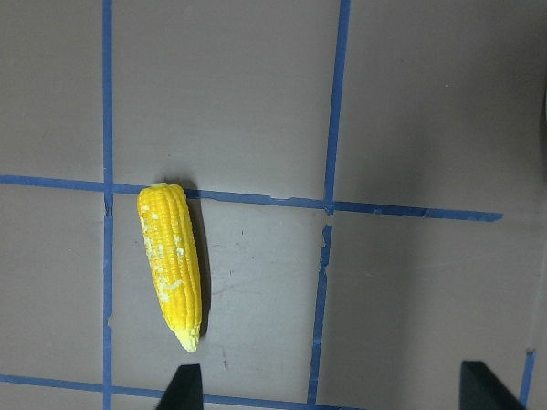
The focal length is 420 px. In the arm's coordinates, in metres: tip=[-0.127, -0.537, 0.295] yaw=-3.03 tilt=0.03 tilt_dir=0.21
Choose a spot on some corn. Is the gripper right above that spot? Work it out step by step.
Corn: at (163, 210)
Going straight down, the gripper lands at: (315, 242)
Offset right in the picture: about -0.147 m
Offset up in the picture: about 0.043 m
Picture right, in the arm's axes = (cos(yaw), sin(yaw)) = (cos(-3.03), sin(-3.03)) = (-0.994, -0.111)
Picture up, in the arm's axes = (-sin(yaw), cos(yaw)) = (0.111, -0.994)
Move = offset right * picture right + offset up * picture up = -0.147 * (-0.994, -0.111) + 0.043 * (0.111, -0.994) = (0.151, -0.026) m
Target = tip + move = (-0.127, -0.537) + (0.151, -0.026) = (0.024, -0.563) m
Distance to move = sqrt(0.151^2 + (-0.026)^2) = 0.153 m
Lined up (within 0.02 m)? 0.153 >= 0.02, so no
